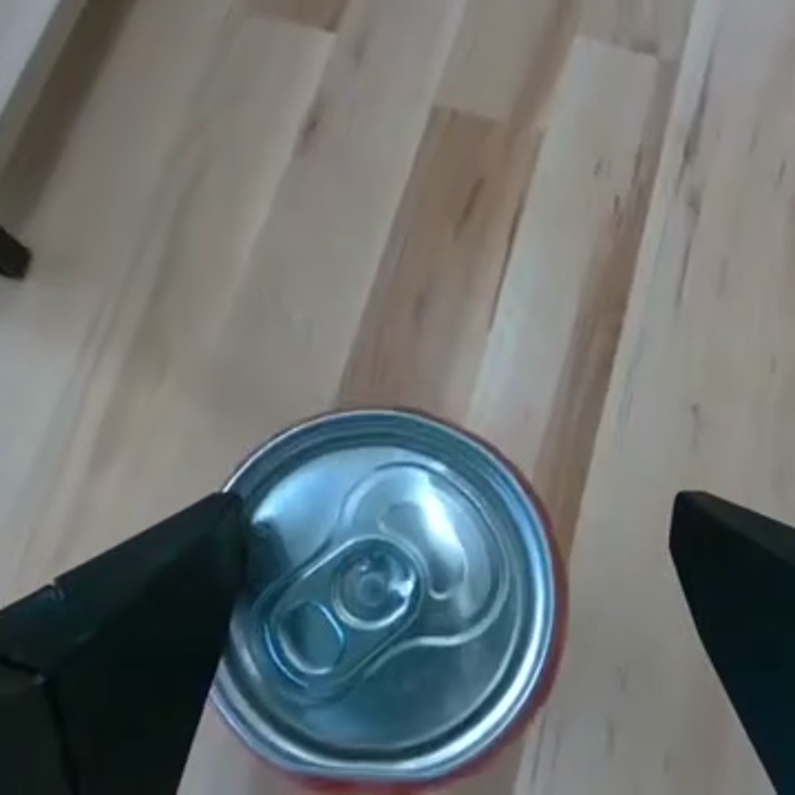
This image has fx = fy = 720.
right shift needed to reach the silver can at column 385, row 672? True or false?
False.
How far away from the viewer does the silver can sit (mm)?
104
